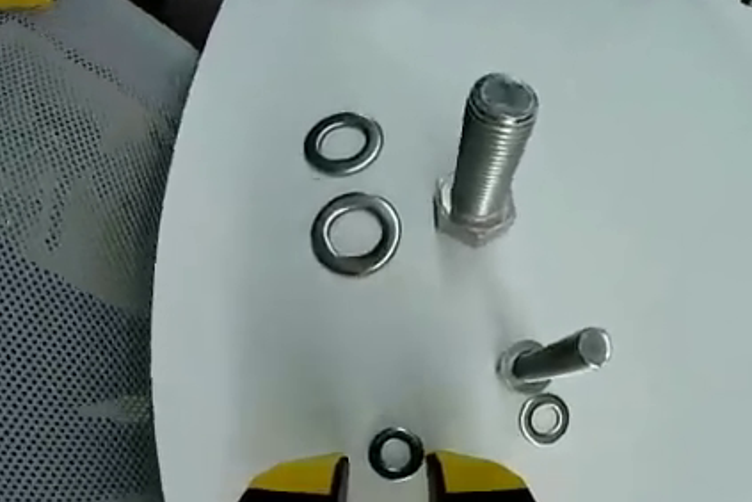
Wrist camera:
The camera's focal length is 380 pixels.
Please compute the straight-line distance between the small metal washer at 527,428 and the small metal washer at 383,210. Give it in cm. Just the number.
10.0
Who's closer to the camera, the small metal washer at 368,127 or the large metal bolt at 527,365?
large metal bolt
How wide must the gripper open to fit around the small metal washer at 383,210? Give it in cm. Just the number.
3.5
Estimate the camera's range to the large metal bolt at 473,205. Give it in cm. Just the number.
12.4
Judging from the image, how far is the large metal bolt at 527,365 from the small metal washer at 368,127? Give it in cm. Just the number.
12.4
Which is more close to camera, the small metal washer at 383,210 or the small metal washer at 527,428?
small metal washer at 527,428
